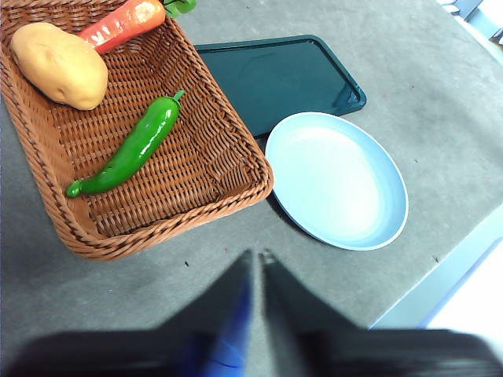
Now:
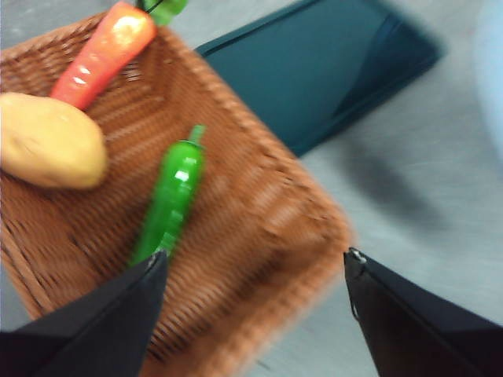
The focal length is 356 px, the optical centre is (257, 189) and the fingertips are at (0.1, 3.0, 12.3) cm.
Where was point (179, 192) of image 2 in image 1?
[156, 128]
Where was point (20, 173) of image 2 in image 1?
[40, 81]
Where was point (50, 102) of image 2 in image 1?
[79, 39]
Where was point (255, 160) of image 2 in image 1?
[216, 122]
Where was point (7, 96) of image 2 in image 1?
[47, 24]
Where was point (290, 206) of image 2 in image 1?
[233, 157]
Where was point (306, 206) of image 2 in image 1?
[245, 158]
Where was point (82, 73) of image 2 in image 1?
[102, 30]
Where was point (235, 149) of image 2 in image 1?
[202, 113]
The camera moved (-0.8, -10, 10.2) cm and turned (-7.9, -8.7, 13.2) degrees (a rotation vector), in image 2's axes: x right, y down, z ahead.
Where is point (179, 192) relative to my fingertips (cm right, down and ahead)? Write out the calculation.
Same point in image 1: (156, 128)
Lens distortion: small
With the camera's turn undone = (156, 128) rotated by (7.9, 8.7, -13.2) degrees = (193, 98)
Parallax in y = 98 − 192 = -94 px
Pixels from centre = 98 − 189 = -91 px
Depth = (focal length × move down − pixels from centre × move ahead) / parallax = (356 × (-10) − (-91) × 10.2) / (-94) = (-3560 − (-928.2)) / (-94) = -2631.8 / (-94) = 28.0 cm
Right of the camera = (x − centre x) × depth / focal length = (179 − 257) × 28.0 / 356 = -6.1 cm
Down from the camera = (y − centre y) × depth / focal length = (192 − 189) × 28.0 / 356 = 0.2 cm
Offset = (right, down, depth) − fingertips = (-6.1, 0.2, 28.0) − (0.1, 3.0, 12.3) = (-6.2, -2.8, 15.7) cm
Would the fingertips close on that exact spot? no
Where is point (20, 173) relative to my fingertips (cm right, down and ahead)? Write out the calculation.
Same point in image 1: (40, 81)
Lens distortion: small
With the camera's turn undone = (40, 81) rotated by (7.9, 8.7, -13.2) degrees = (78, 82)
Parallax in y = 82 − 173 = -91 px
Pixels from centre = 82 − 189 = -107 px
Depth = (focal length × move down − pixels from centre × move ahead) / parallax = (356 × (-10) − (-107) × 10.2) / (-91) = (-3560 − (-1091.4)) / (-91) = -2468.6 / (-91) = 27.1 cm
Right of the camera ≈ -17.9 cm
Down from the camera ≈ -1.1 cm
Offset = (right, down, depth) − fingertips = (-17.9, -1.1, 27.1) − (0.1, 3.0, 12.3) = (-18.0, -4.1, 14.8) cm
Would the fingertips close on that exact spot? no
